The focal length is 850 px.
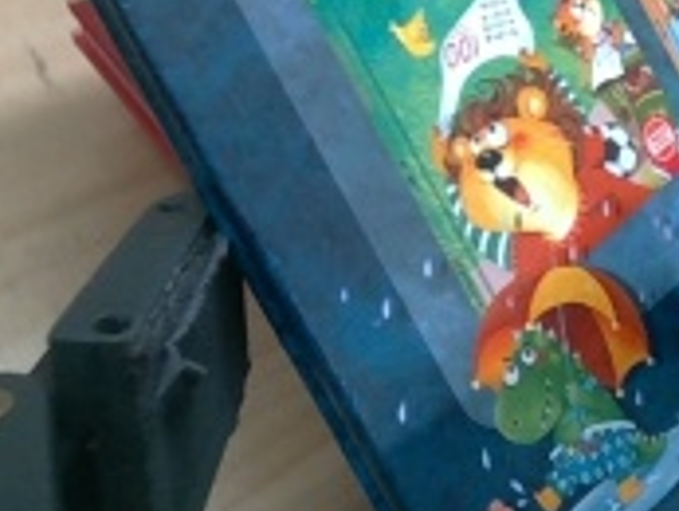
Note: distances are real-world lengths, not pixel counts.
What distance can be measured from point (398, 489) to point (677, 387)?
35mm

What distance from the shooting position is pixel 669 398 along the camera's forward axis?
94 mm

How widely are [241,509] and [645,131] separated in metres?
0.12

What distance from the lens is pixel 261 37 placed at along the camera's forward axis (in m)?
0.08

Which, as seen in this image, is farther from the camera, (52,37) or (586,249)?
(52,37)

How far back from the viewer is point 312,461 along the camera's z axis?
0.18 metres

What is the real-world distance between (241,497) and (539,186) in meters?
0.11

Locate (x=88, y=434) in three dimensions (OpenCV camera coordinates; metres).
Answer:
(-0.020, 0.014, 0.072)

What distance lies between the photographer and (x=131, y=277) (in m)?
0.08

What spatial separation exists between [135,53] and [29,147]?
0.445 ft

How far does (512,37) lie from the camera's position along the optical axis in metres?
0.09

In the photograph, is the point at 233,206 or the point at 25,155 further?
the point at 25,155

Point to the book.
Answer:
(653, 13)

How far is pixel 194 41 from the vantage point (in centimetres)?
8.2

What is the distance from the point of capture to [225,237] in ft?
0.28

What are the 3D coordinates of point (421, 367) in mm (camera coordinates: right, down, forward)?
(8, 11, 85)

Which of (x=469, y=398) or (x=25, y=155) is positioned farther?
(x=25, y=155)

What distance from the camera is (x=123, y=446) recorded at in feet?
0.23
